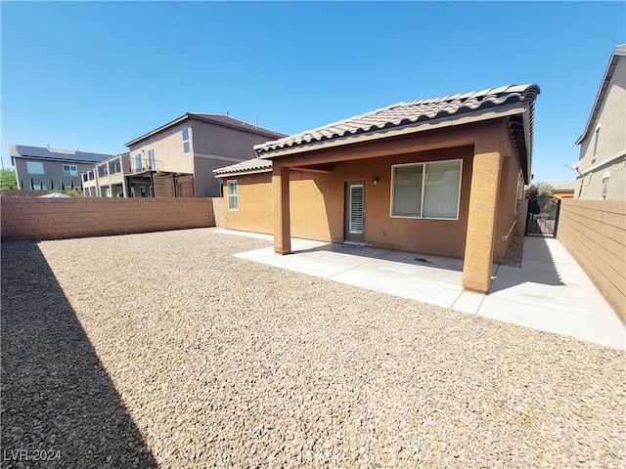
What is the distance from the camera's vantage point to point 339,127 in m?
6.67

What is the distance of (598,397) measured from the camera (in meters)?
2.24

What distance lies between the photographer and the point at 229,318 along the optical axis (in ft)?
12.7

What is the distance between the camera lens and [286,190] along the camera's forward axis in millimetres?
8164

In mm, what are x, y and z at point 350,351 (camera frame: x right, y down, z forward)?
(446, 1384, 2988)

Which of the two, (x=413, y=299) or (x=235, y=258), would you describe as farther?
(x=235, y=258)

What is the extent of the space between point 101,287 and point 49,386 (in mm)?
3315

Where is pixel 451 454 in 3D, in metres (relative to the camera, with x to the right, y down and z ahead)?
(0.95, 1.51, 1.72)

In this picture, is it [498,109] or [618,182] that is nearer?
[498,109]

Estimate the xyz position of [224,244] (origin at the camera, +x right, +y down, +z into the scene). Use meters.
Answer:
(-3.54, 0.41, 10.08)

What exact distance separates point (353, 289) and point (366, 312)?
39.6 inches

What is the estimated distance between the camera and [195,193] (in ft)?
60.1

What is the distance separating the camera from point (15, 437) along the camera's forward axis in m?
1.85

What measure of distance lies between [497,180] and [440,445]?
4149mm

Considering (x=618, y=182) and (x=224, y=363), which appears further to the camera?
(x=618, y=182)

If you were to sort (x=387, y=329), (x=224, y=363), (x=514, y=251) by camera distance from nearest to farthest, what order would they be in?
(x=224, y=363), (x=387, y=329), (x=514, y=251)

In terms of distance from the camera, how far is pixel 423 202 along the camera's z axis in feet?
25.1

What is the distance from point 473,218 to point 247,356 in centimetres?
438

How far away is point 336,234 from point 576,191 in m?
22.9

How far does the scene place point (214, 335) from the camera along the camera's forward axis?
334cm

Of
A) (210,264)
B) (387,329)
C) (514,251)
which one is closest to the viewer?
(387,329)

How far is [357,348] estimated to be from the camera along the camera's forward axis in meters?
3.04

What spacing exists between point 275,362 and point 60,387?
6.61 ft
